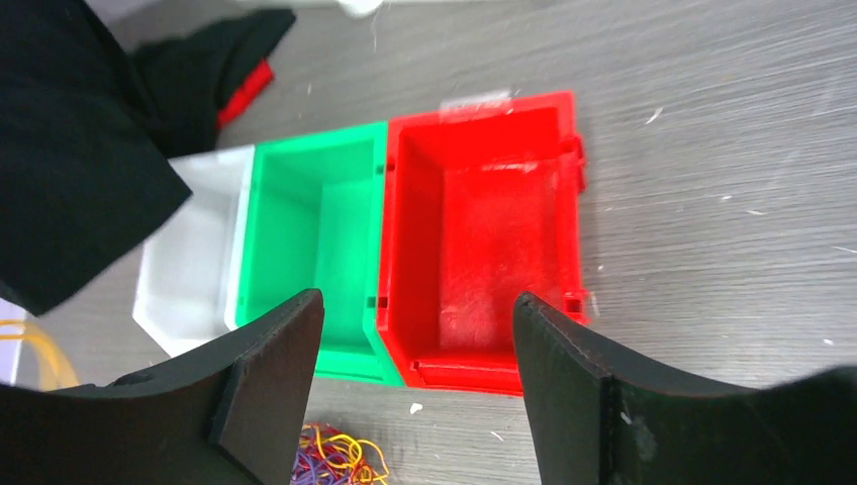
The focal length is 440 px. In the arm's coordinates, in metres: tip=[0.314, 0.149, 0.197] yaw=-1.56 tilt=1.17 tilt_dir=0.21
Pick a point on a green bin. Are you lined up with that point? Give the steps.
Green bin: pixel (293, 223)
Where the gripper would land if it went straight down: (528, 331)
Gap right in the image ≈ -0.183 m
Gap up in the image ≈ 0.093 m
Image right, in the arm's axes = (cos(yaw), sin(yaw)) = (cos(-1.56), sin(-1.56)) = (0.011, -1.000)
Image up, in the arm's axes = (-sin(yaw), cos(yaw)) = (1.000, 0.011)
Move = gap right * image right + gap up * image up = -0.183 * (0.011, -1.000) + 0.093 * (1.000, 0.011) = (0.091, 0.184) m
Goal = tip + move = (0.314, 0.149) + (0.091, 0.184) = (0.405, 0.333) m
Length of the move = sqrt(0.091^2 + 0.184^2) = 0.205 m
Lined up (within 0.02 m)? 0.205 >= 0.02, so no
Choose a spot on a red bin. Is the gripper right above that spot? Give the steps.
Red bin: pixel (476, 223)
Where the gripper would land if it went straight down: (528, 331)
Gap right in the image ≈ -0.034 m
Gap up in the image ≈ 0.083 m
Image right, in the arm's axes = (cos(yaw), sin(yaw)) = (cos(-1.56), sin(-1.56)) = (0.011, -1.000)
Image up, in the arm's axes = (-sin(yaw), cos(yaw)) = (1.000, 0.011)
Move = gap right * image right + gap up * image up = -0.034 * (0.011, -1.000) + 0.083 * (1.000, 0.011) = (0.083, 0.035) m
Goal = tip + move = (0.314, 0.149) + (0.083, 0.035) = (0.397, 0.184) m
Length of the move = sqrt(0.083^2 + 0.035^2) = 0.090 m
Lined up (within 0.02 m)? 0.090 >= 0.02, so no
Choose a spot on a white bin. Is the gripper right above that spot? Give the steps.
White bin: pixel (187, 253)
Where the gripper would land if it went straight down: (528, 331)
Gap right in the image ≈ -0.305 m
Gap up in the image ≈ 0.079 m
Image right, in the arm's axes = (cos(yaw), sin(yaw)) = (cos(-1.56), sin(-1.56)) = (0.011, -1.000)
Image up, in the arm's axes = (-sin(yaw), cos(yaw)) = (1.000, 0.011)
Move = gap right * image right + gap up * image up = -0.305 * (0.011, -1.000) + 0.079 * (1.000, 0.011) = (0.076, 0.306) m
Goal = tip + move = (0.314, 0.149) + (0.076, 0.306) = (0.390, 0.455) m
Length of the move = sqrt(0.076^2 + 0.306^2) = 0.315 m
Lined up (within 0.02 m)? 0.315 >= 0.02, so no
